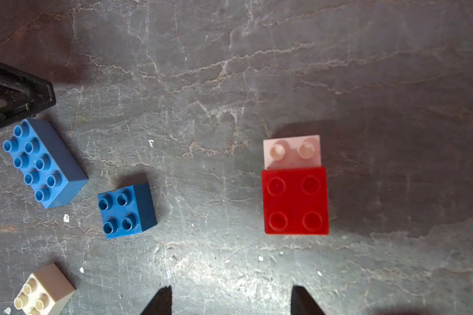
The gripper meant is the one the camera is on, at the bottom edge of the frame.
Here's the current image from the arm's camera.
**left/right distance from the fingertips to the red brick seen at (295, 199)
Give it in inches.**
right by 1.3in

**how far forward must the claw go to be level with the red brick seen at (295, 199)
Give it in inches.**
1.5in

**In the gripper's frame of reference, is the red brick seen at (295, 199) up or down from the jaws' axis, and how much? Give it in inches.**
up by 0.9in

